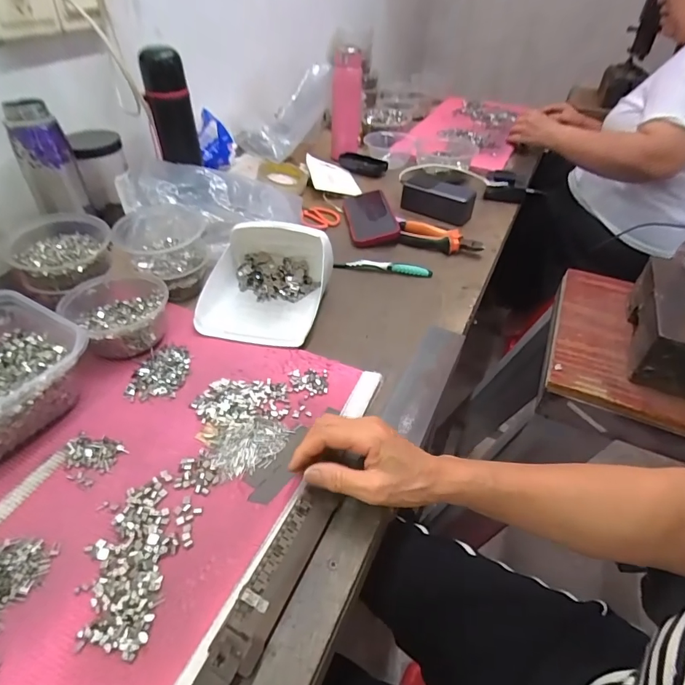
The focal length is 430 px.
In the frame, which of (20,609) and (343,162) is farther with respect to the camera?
(343,162)

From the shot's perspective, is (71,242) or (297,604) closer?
(297,604)

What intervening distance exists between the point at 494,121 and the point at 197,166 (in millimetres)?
894

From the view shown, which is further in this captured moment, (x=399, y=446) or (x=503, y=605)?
(x=503, y=605)

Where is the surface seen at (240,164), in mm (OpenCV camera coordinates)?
(-216, -377, 912)

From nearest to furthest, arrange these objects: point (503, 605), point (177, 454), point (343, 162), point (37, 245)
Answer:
point (177, 454) → point (503, 605) → point (37, 245) → point (343, 162)

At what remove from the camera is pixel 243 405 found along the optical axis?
1.474ft

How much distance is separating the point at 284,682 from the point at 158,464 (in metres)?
0.209

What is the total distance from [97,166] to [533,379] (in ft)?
2.880

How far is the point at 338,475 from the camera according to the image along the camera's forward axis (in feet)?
1.157

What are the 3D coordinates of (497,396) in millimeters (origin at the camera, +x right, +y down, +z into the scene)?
(346, 121, 959)

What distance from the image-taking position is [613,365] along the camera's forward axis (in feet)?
1.889

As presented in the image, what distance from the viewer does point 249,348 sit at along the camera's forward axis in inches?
20.50

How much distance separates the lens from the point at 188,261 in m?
0.593

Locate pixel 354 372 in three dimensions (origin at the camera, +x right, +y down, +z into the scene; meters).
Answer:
(0.014, 0.035, 0.494)

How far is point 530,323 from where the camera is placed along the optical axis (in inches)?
54.63

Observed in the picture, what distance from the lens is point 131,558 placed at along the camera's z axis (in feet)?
1.108

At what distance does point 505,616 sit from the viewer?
0.467m

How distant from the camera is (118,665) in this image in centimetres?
29.0

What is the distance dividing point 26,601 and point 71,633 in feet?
0.154

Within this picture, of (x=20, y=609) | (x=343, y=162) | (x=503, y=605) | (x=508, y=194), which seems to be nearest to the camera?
(x=20, y=609)

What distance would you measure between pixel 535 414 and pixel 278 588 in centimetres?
42.4

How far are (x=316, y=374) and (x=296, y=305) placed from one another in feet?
0.442
